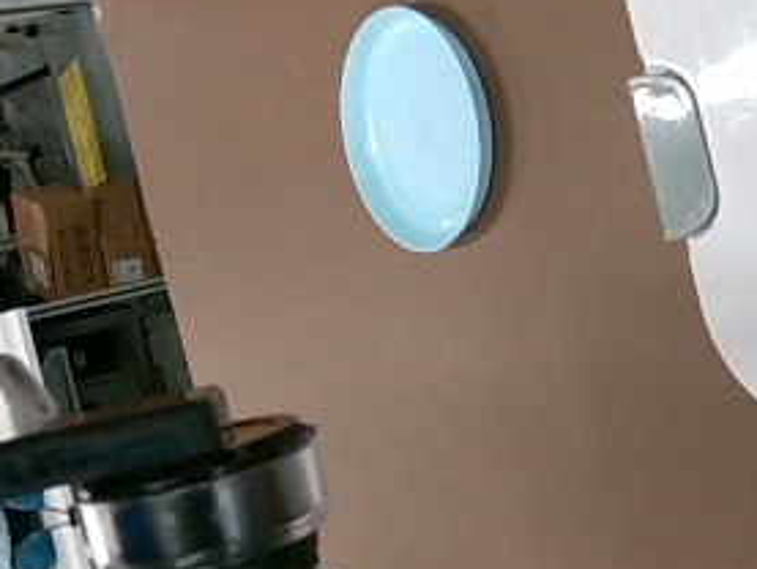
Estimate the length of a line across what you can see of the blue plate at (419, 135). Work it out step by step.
Physical size ≈ 18.2 cm
Edge pixels: (415, 12), (415, 250)
Size in the image = 250 − 12 = 238 px
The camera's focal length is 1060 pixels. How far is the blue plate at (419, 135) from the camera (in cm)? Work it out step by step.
Distance = focal length × physical size / size in the image = 1060 × 18.2 / 238 = 81.1 cm
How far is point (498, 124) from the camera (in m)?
0.734
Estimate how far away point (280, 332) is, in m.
1.106
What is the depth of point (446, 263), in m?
0.825
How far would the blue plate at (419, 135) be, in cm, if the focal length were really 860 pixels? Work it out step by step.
Distance = focal length × physical size / size in the image = 860 × 18.2 / 238 = 65.8 cm
